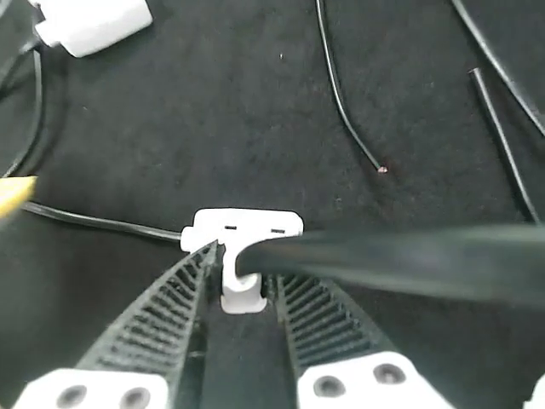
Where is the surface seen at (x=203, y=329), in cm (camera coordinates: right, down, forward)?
(-1.7, 3.4, 10.1)

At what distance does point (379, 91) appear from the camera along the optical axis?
0.649ft

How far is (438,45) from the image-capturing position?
200 mm

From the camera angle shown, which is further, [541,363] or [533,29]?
[533,29]

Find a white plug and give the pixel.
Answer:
(242, 296)

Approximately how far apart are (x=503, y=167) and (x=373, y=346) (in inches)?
5.52

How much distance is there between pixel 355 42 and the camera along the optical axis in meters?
0.20

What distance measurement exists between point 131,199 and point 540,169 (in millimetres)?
199

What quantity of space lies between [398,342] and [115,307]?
0.437ft

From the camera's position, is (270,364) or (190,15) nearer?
(270,364)

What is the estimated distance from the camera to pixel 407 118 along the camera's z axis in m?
0.19

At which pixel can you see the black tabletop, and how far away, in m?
[255, 111], 0.202 m

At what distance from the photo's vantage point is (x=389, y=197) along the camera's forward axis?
0.19 meters

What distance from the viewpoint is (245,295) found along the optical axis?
12.1cm

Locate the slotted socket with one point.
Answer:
(247, 227)

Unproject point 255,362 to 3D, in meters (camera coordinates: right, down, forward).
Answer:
(-0.006, 0.075, 0.177)

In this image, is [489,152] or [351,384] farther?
[489,152]

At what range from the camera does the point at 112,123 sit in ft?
0.68

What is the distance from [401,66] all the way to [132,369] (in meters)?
0.18

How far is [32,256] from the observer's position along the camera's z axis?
0.646ft
